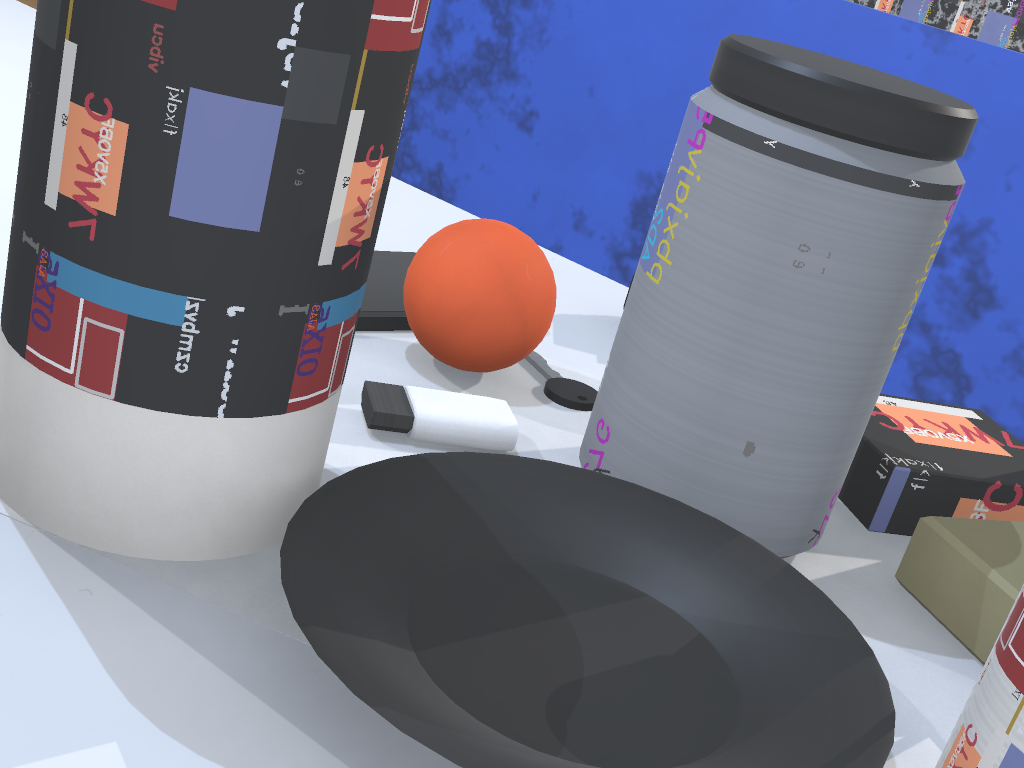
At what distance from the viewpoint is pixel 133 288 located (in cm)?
28.0

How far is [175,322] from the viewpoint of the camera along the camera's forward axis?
0.928 feet

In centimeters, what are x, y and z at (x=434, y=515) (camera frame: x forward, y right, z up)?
(34.1, -2.1, -3.6)

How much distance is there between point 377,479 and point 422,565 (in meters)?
0.03

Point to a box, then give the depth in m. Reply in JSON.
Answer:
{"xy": [933, 467], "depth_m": 0.434}

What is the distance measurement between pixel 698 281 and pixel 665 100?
2.063 ft

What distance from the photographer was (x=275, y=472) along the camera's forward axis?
1.031 feet

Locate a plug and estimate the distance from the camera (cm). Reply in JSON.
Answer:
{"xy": [440, 416], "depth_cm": 40.3}

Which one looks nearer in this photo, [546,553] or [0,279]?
[546,553]

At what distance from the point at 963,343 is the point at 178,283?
0.69 meters

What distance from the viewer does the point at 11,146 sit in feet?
1.91

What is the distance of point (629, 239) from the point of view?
0.99 metres

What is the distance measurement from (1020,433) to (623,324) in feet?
1.78

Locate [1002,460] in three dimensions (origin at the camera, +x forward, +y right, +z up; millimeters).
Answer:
(459, 179, -28)

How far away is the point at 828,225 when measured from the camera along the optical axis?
1.115 feet

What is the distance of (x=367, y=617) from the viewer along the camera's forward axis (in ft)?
0.95

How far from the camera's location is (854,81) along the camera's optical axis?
13.14 inches

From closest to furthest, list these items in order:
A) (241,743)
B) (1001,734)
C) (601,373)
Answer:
(1001,734) → (241,743) → (601,373)

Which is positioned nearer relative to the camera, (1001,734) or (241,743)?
(1001,734)
